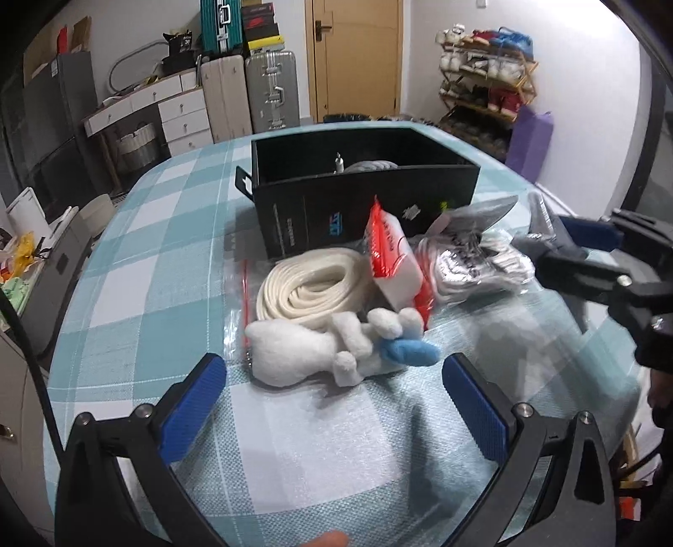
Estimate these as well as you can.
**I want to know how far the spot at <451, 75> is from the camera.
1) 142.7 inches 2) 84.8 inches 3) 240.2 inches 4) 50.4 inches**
4

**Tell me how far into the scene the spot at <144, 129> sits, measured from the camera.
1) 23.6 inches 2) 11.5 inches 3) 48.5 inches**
3

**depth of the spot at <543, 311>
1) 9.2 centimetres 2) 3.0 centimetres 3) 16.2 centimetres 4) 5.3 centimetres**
3

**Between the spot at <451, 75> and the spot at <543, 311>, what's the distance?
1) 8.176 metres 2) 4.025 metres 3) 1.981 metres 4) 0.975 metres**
3

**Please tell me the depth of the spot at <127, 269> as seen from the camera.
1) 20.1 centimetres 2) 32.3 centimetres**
1

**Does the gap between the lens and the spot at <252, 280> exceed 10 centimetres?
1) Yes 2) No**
1

